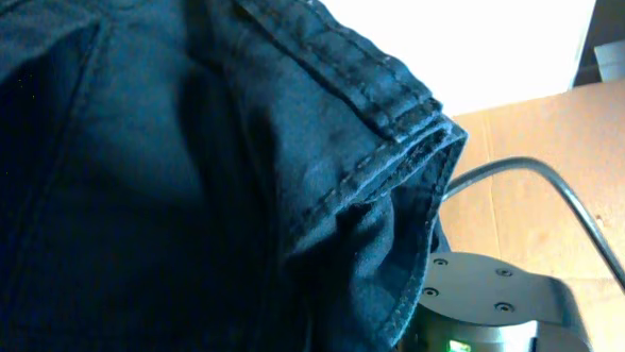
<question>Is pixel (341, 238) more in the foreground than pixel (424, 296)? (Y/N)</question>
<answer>Y</answer>
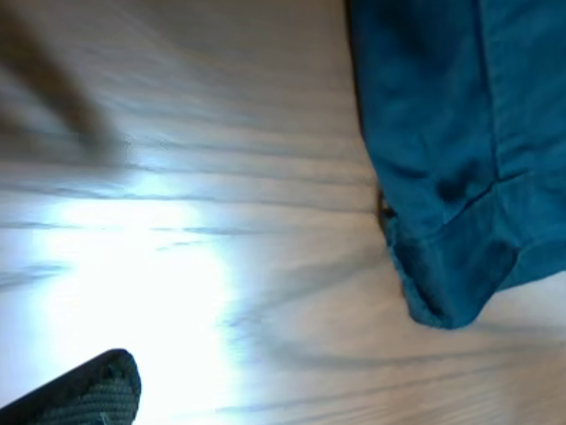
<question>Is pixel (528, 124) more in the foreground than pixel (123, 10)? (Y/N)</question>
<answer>N</answer>
